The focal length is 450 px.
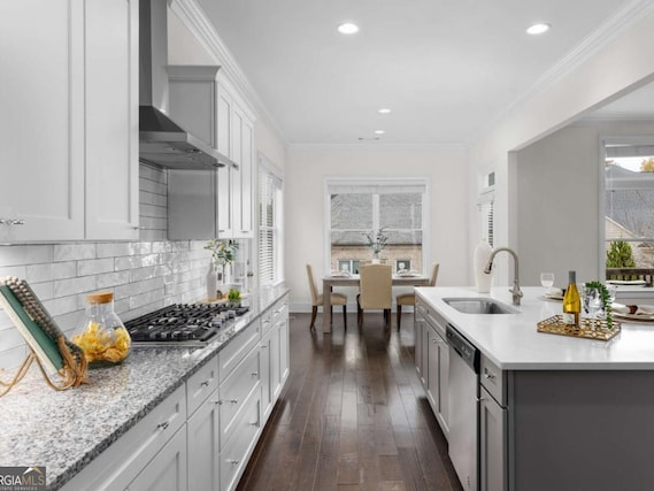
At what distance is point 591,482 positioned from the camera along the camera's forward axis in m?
1.63

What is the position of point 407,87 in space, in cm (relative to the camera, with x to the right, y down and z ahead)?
(87, -169, 482)

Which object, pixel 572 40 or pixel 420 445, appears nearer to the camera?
pixel 420 445

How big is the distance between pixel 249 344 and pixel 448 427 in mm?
1252

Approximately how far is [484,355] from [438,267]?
5.22m

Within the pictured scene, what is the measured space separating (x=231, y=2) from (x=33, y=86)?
2.24 meters

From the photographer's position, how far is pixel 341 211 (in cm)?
790

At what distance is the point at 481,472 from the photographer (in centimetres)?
192

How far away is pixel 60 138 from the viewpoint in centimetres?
136

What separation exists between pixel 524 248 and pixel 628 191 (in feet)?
5.51

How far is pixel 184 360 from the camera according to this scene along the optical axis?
168 centimetres

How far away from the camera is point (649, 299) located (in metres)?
5.91

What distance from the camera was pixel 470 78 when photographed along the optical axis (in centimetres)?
456

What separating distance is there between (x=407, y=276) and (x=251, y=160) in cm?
366

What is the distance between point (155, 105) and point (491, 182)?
5.36 metres

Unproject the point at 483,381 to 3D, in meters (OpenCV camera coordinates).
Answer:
(0.67, 0.58, 1.92)

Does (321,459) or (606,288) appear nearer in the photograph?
(606,288)

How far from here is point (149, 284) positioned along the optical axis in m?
2.65

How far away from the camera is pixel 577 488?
1633 mm

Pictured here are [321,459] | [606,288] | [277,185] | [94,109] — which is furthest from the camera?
[277,185]

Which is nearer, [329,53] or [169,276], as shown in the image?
[169,276]

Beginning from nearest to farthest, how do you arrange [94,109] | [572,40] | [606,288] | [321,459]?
1. [94,109]
2. [606,288]
3. [321,459]
4. [572,40]

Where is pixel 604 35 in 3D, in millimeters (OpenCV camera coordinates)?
(2153, -1634, 3441)
